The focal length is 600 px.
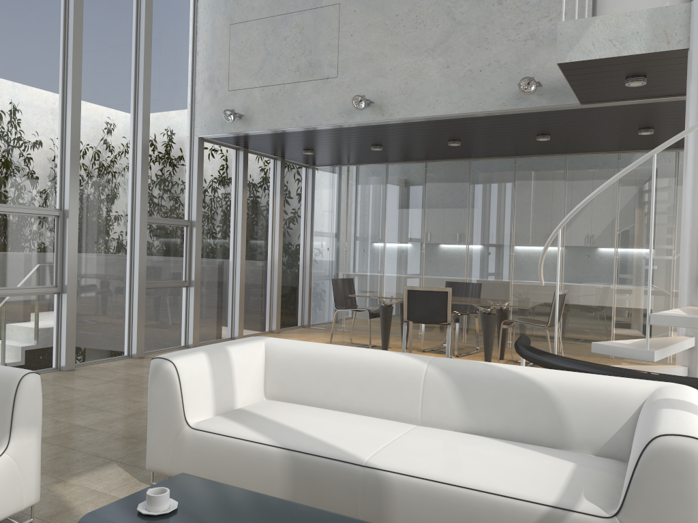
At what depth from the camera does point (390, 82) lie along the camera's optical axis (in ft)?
20.9

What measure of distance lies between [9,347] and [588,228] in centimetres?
691

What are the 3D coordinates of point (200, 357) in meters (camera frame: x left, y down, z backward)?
(0.81, 0.52, -3.31)

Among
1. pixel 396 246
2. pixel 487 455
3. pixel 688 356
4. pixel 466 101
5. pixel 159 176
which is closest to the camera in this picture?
pixel 487 455

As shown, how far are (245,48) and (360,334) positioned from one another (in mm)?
4524

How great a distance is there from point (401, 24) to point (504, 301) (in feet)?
11.3

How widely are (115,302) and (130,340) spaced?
1.63 ft

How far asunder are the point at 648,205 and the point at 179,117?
6.02 meters

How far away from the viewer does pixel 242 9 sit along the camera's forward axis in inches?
288

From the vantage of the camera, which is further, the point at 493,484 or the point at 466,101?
the point at 466,101

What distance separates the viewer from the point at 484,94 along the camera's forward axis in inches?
233

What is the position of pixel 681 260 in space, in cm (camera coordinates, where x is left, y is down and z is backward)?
(-221, -1, -402)

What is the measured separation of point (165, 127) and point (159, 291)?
199 centimetres

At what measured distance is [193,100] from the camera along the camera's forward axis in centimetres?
766

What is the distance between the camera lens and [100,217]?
651 centimetres

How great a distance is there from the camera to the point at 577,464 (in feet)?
8.66

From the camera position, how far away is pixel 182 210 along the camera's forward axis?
24.9 ft

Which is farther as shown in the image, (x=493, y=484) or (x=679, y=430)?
(x=493, y=484)

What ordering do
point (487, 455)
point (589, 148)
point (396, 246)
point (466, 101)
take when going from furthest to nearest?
point (396, 246) > point (589, 148) > point (466, 101) > point (487, 455)

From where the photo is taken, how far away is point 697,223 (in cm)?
392

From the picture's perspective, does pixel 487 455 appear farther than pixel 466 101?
No

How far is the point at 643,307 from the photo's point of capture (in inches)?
304

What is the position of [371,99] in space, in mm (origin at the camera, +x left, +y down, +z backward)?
(-238, -1738, -6490)
